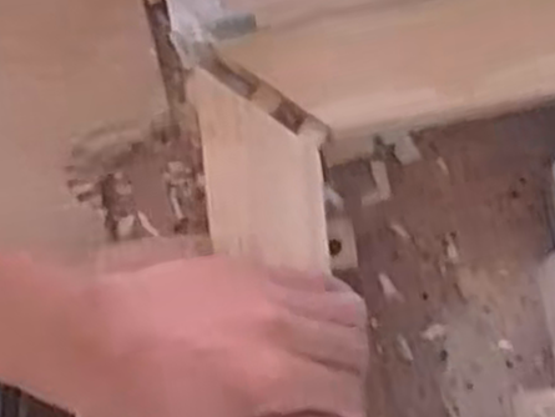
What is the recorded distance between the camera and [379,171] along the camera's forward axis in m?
0.522

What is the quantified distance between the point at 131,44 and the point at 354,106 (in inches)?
5.24

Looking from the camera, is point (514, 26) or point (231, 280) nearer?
point (231, 280)

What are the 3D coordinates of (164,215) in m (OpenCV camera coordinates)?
(-0.058, 0.003, 0.524)

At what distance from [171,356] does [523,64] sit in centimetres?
21.5

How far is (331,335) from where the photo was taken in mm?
423

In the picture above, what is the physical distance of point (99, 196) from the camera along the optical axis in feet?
1.705

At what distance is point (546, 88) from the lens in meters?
0.471

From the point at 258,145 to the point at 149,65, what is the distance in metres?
0.094

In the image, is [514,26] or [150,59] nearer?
[514,26]

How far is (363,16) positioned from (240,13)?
0.194 feet

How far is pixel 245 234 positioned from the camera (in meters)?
0.462

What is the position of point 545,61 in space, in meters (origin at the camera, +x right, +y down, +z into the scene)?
(0.129, -0.071, 0.470)

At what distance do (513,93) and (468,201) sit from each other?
71mm

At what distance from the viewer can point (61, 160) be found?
0.521m

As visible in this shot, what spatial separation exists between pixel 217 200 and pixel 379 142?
98 mm

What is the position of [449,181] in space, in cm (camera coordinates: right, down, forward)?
(9.1, -1.4, 52.2)

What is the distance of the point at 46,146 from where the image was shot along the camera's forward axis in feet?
1.716

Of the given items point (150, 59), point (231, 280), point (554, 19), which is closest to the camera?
point (231, 280)

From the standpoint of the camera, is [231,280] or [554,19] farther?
[554,19]

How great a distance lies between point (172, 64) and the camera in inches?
20.91

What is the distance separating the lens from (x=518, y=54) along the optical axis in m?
0.472

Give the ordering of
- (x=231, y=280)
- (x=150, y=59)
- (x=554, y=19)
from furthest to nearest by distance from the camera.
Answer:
(x=150, y=59) > (x=554, y=19) > (x=231, y=280)
